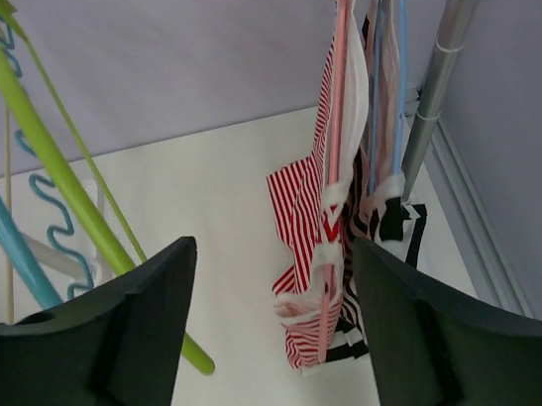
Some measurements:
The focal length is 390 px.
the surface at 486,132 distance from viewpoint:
57 cm.
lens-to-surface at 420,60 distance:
67 cm.
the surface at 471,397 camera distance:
6 cm.
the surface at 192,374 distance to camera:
56 cm.
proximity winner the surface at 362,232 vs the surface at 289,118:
The surface at 362,232.
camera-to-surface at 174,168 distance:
72 cm.
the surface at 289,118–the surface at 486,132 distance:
33 cm.
